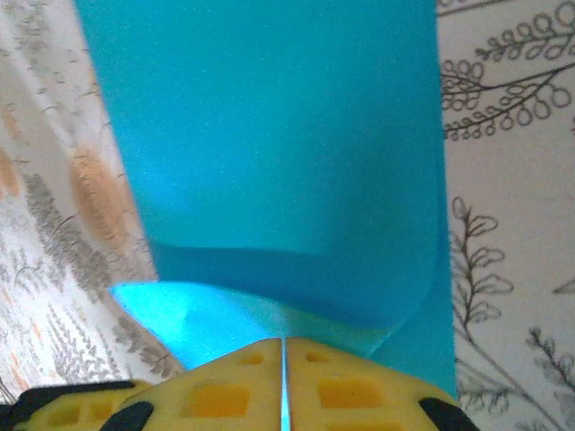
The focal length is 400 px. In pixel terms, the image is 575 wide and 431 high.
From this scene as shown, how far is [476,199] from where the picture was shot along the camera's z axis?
0.062 m

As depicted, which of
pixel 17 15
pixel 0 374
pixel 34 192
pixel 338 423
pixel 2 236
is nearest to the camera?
pixel 338 423

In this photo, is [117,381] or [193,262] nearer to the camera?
[193,262]

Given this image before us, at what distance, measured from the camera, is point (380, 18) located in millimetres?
62

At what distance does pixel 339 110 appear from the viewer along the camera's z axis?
72 millimetres

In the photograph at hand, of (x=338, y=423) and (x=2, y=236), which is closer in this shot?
(x=338, y=423)

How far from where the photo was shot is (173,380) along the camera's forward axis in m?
0.071

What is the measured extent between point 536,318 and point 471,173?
0.025m

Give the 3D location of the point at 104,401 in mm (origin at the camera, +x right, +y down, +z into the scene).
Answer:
(-66, 67, 142)

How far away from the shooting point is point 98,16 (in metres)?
0.109

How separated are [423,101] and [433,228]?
0.070ft

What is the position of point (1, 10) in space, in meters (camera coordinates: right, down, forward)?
(-0.113, -0.081, 0.150)

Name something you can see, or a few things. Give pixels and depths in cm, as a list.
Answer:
- sheet (276,115): 8.2 cm

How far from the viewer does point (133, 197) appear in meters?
0.132

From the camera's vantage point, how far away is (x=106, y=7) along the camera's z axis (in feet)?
0.347

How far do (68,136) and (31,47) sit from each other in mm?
35

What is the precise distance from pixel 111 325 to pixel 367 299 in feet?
0.491

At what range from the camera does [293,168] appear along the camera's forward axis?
83 mm
